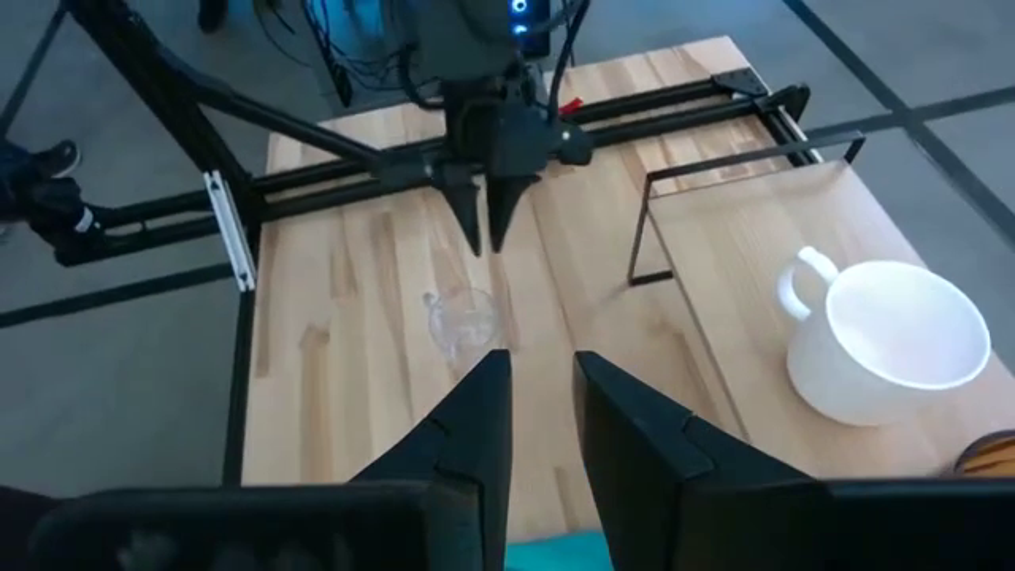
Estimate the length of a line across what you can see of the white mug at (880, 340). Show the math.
Physical span ≈ 10.8 cm
Endpoints: (868, 426), (893, 261)
Apparent span = sqrt((893 - 868)^2 + (426 - 261)^2) = 167 px
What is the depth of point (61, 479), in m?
1.483
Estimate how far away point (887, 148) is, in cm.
179.5
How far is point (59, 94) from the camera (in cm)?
247.2
